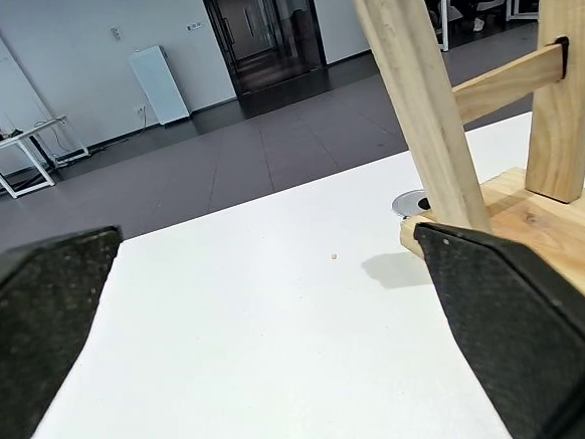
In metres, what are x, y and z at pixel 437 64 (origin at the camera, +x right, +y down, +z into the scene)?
(0.088, -0.094, 0.189)

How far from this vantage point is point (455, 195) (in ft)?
0.756

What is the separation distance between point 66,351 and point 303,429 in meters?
0.173

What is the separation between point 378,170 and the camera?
0.458 meters

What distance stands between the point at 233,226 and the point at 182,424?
0.838 feet

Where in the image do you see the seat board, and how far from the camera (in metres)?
(542, 224), 0.271 metres

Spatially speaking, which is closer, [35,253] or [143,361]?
[35,253]

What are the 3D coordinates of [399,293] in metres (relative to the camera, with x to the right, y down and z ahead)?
(0.092, 0.064, 0.265)

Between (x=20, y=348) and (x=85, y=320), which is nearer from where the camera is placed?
(x=20, y=348)

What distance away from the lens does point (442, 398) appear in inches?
7.49

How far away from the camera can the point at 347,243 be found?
1.122ft

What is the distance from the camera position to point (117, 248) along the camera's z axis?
9.4 centimetres

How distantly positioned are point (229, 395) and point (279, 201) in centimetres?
28.2

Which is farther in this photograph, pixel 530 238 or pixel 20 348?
pixel 530 238

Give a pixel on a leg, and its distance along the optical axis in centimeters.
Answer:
[411, 104], 20.8 centimeters

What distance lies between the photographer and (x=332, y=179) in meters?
0.473

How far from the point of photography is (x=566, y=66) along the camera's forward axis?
23.3 cm

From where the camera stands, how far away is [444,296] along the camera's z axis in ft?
0.275

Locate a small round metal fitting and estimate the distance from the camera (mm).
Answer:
(411,203), 372 mm

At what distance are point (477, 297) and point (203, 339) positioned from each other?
262 millimetres
